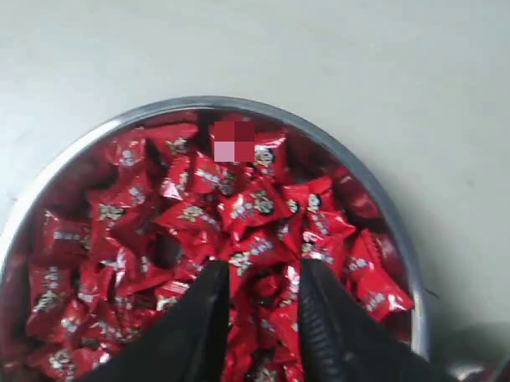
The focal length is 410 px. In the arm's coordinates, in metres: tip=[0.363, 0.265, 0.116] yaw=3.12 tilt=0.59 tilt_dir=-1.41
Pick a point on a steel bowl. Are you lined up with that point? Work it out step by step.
Steel bowl: at (313, 146)
Where the gripper would land: (284, 280)
Gap right in the picture ≈ 0.016 m
Gap up in the picture ≈ 0.075 m
Picture right, in the arm's axes = (cos(yaw), sin(yaw)) = (cos(3.12), sin(3.12)) = (-1.000, 0.022)
Picture up, in the arm's axes = (-sin(yaw), cos(yaw)) = (-0.022, -1.000)
Move = gap right * picture right + gap up * picture up = 0.016 * (-1.000, 0.022) + 0.075 * (-0.022, -1.000) = (-0.018, -0.075) m
Target = tip + move = (0.363, 0.265) + (-0.018, -0.075) = (0.345, 0.190) m
Distance to move = sqrt((-0.018)^2 + (-0.075)^2) = 0.077 m
Lined up (within 0.02 m)? 0.077 >= 0.02, so no
